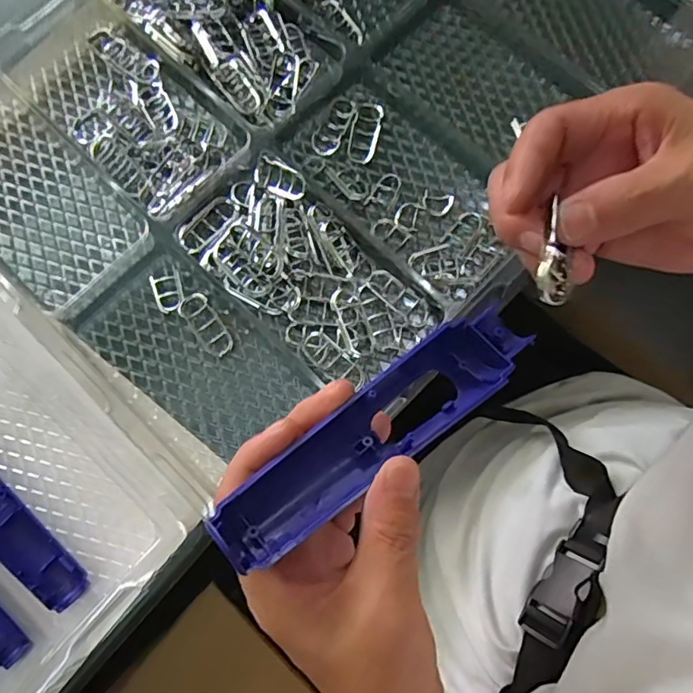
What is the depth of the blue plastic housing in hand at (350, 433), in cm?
24.3
